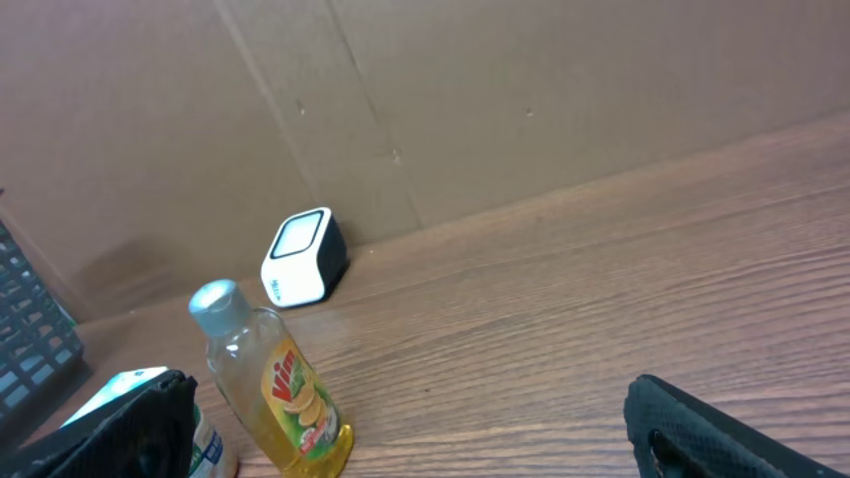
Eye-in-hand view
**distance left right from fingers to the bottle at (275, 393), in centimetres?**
9.7 cm to the left, approximately.

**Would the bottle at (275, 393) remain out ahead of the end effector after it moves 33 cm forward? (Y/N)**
N

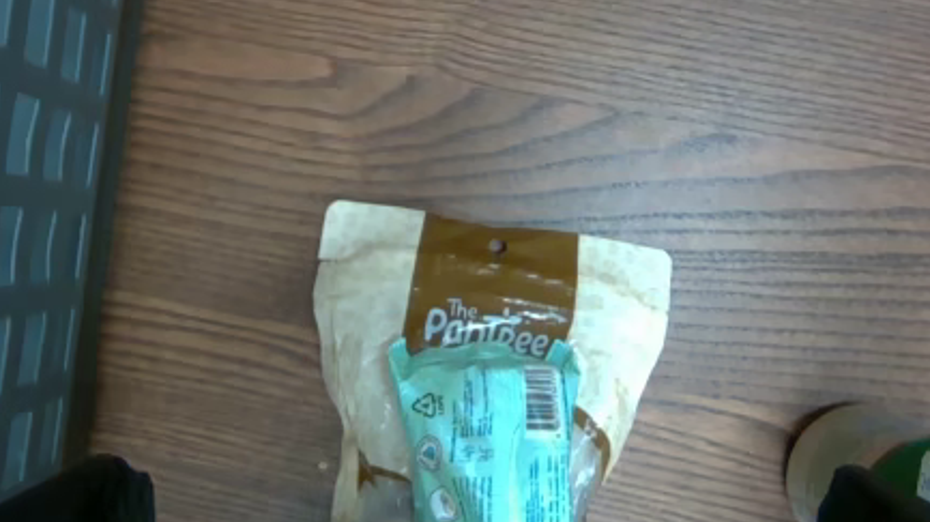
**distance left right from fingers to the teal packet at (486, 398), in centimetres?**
0.4 cm to the right, approximately.

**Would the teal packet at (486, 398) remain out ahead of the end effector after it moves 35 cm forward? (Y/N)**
N

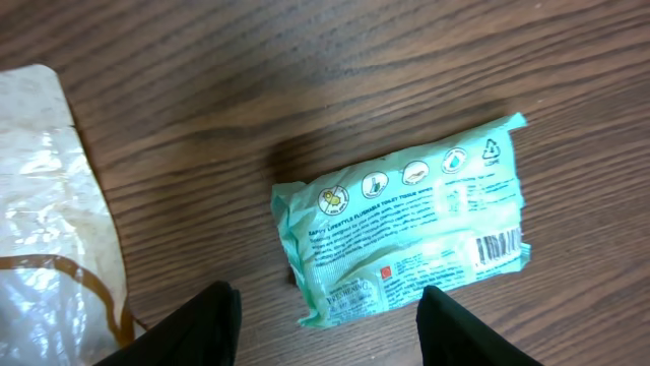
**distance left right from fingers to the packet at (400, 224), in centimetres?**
3.3 cm to the right, approximately.

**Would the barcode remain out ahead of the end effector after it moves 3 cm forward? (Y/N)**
Y

